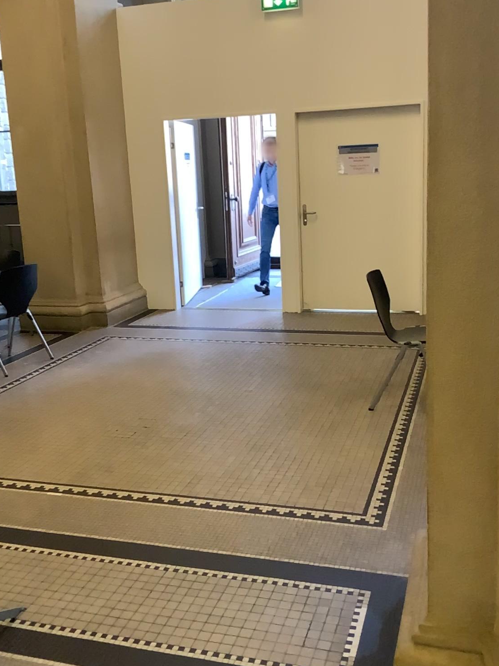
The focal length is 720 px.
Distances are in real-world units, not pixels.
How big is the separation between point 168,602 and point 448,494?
120 cm

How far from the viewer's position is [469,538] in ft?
6.33

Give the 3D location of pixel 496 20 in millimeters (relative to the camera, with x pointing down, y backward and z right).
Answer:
(-713, -1602, 564)

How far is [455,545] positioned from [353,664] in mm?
578

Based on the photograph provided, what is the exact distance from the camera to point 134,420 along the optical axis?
4473 millimetres

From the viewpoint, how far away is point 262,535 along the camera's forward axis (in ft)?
9.95

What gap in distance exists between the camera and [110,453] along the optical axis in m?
3.97

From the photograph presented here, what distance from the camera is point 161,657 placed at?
2333 mm

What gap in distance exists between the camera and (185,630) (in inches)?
96.8

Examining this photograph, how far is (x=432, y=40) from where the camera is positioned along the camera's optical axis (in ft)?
5.48

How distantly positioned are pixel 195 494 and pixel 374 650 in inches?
52.5

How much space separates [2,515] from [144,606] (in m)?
1.07

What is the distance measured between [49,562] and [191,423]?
62.4 inches

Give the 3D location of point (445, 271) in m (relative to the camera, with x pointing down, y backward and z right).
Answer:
(-0.15, -1.79, 0.49)

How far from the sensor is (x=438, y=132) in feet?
5.60

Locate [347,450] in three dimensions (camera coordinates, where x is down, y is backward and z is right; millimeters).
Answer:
(624, -3852, 521)

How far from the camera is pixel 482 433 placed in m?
1.85
